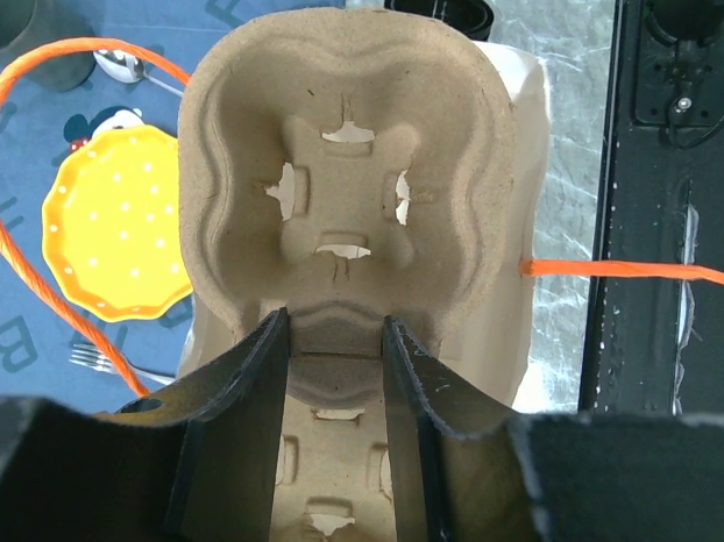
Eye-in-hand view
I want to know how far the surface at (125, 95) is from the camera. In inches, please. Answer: 18.9in
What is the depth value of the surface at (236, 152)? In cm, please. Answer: 14.7cm
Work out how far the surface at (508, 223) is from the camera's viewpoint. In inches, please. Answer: 5.7in
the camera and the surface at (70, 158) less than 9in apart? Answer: No
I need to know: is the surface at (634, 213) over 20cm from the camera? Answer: Yes
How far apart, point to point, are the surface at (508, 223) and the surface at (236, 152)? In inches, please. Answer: 3.5in
